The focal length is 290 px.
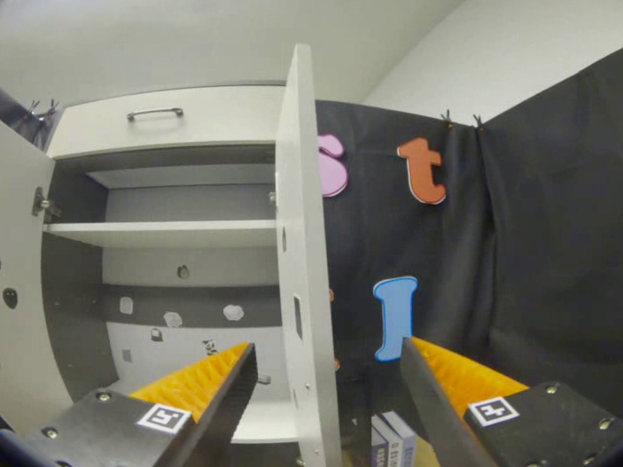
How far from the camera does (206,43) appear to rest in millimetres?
1366

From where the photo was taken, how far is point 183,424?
0.209ft

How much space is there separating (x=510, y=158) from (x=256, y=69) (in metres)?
1.803

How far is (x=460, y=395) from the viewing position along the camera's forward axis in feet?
0.273

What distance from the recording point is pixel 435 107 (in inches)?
51.23

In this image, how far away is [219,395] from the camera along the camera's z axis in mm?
93

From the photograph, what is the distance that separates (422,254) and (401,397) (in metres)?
0.519

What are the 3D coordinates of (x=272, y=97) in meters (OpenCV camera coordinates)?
(-0.081, -0.309, 0.506)

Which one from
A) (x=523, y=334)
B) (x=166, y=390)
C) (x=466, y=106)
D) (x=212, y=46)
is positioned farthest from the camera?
(x=212, y=46)

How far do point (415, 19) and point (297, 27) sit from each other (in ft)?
2.494

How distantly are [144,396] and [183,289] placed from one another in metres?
0.650

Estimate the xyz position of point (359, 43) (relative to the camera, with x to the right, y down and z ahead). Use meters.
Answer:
(0.311, -1.457, 1.491)

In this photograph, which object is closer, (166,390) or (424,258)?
(166,390)

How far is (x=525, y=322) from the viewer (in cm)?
63.4

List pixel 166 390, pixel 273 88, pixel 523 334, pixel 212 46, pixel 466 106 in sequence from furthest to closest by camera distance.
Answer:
pixel 212 46 → pixel 466 106 → pixel 523 334 → pixel 273 88 → pixel 166 390

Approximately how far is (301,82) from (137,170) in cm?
49.3

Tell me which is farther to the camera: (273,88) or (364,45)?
(364,45)

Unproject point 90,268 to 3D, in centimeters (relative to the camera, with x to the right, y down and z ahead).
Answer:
(-56.8, 10.5, 56.0)

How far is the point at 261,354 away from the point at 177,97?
72.0 centimetres

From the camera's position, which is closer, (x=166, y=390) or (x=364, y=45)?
(x=166, y=390)

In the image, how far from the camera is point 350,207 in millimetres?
811

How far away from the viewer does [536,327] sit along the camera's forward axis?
594 millimetres

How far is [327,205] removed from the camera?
79.8 cm
